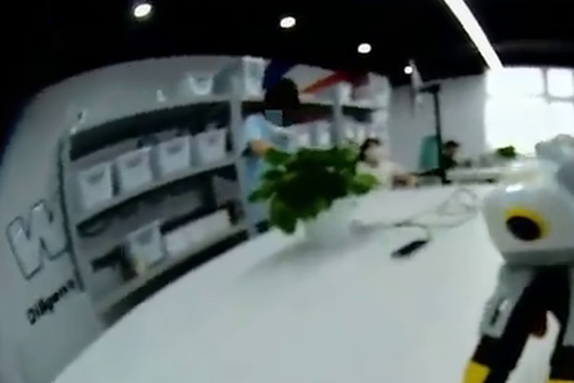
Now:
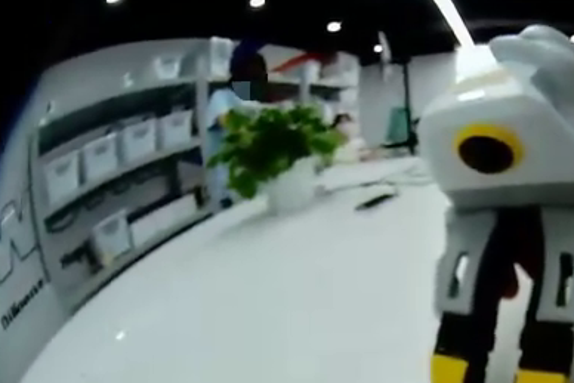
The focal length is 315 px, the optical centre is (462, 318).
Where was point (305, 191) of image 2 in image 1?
[342, 227]
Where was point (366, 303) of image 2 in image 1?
[406, 363]
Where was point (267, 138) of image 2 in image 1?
[305, 178]
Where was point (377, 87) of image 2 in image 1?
[409, 112]
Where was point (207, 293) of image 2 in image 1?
[258, 333]
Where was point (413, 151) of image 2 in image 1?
[444, 180]
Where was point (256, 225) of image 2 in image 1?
[294, 257]
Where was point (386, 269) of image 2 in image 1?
[422, 329]
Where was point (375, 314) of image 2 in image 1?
[414, 374]
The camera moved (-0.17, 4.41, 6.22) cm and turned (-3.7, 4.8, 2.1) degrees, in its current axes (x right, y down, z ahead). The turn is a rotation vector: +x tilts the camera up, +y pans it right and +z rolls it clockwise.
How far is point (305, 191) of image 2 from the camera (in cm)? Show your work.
In image 1: (342, 227)
Lens distortion: too large to triangulate
Depth by eye ≈ 68.7 cm
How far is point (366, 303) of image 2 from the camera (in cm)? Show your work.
In image 1: (406, 363)
Lens distortion: small
Corrected for the turn = (406, 363) rotated by (3.7, -4.8, -2.1) degrees = (380, 346)
Parallax in y = 346 - 303 = 43 px
Pixels from centre = 346 - 318 = 28 px
Depth = (focal length × move down - pixels from centre × move ahead) / parallax = (315 × 4.41 - 28 × 6.22) / 43 = (1389.15 - 174.16) / 43 = 1214.99 / 43 = 28.3 cm
